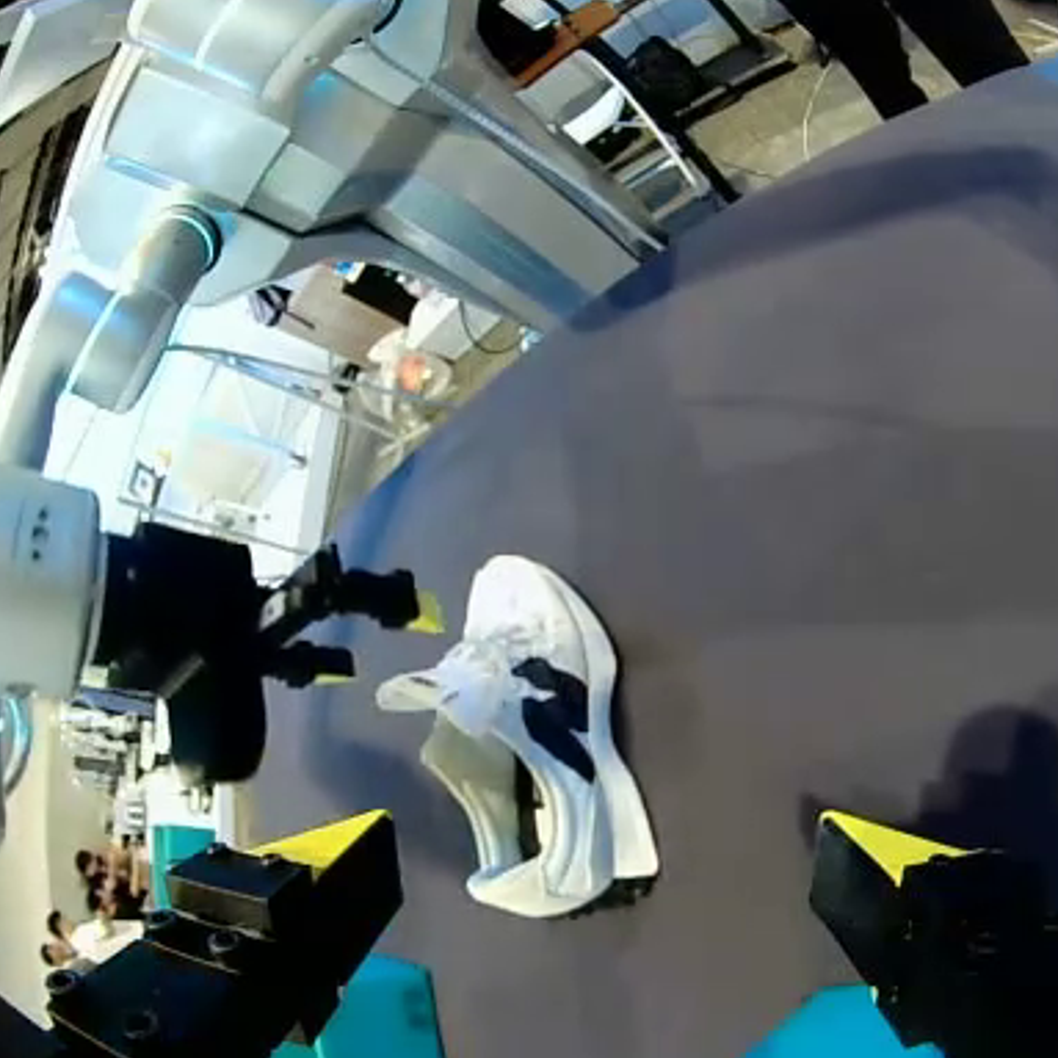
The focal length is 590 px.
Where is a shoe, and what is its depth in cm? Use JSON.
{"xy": [517, 697], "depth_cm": 38.1}
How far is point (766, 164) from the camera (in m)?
1.48
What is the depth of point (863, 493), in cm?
34.1
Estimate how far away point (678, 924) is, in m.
0.35
